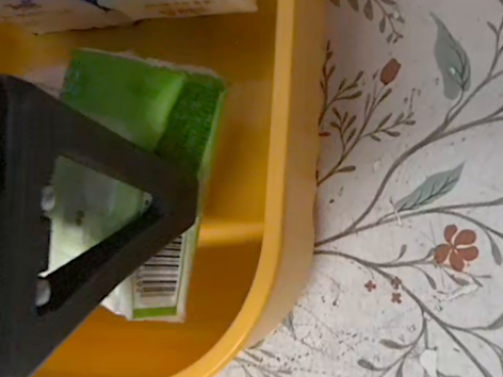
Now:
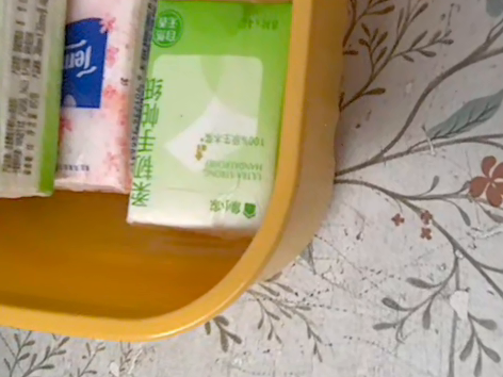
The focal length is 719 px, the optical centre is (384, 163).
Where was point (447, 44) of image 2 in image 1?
[409, 124]
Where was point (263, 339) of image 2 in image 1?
out of view
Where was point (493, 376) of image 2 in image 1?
out of view
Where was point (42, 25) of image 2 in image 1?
hidden
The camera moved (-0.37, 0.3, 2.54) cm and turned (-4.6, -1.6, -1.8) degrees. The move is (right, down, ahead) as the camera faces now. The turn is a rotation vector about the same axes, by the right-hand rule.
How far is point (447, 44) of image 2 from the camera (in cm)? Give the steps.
Same point in image 1: (409, 124)
Lens distortion: small, but non-square pixels can throw off triangulation
Depth ≈ 25.1 cm
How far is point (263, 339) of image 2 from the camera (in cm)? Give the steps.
Same point in image 1: out of view, so can't triangulate
Depth ≈ 25.9 cm
